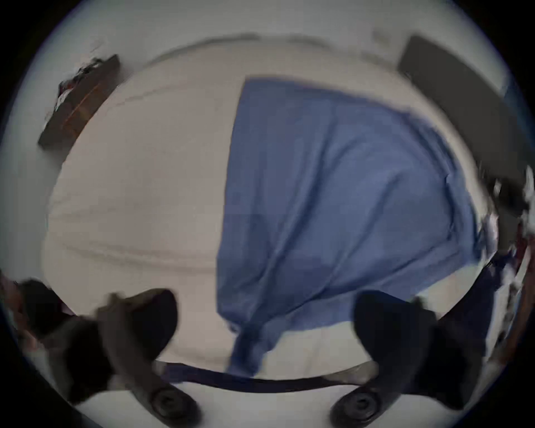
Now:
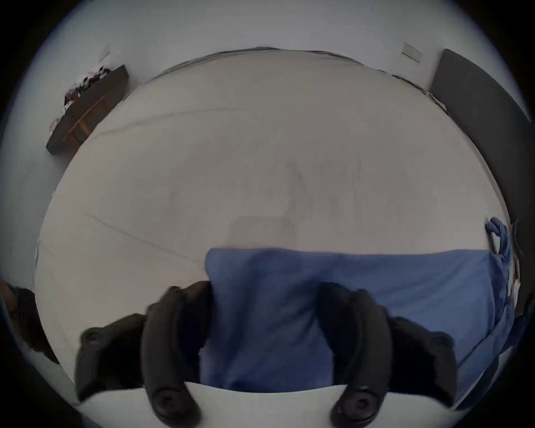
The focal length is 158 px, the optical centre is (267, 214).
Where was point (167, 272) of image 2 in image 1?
[224, 127]
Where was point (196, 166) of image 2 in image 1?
[229, 94]
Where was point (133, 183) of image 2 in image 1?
[185, 108]
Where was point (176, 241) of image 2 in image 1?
[227, 117]
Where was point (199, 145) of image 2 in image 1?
[226, 87]
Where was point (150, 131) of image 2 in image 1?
[181, 88]
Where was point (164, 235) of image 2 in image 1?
[219, 117]
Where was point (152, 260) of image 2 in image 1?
[213, 127]
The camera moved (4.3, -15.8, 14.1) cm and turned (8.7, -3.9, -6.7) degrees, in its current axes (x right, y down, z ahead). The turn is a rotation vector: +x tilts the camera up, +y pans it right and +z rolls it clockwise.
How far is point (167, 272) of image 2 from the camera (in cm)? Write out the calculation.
Match in image 1: (224, 127)
Lens distortion: too large to triangulate
Depth ≈ 10.8 cm
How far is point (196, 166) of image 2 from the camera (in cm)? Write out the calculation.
Match in image 1: (229, 94)
Lens distortion: too large to triangulate
Depth ≈ 15.5 cm
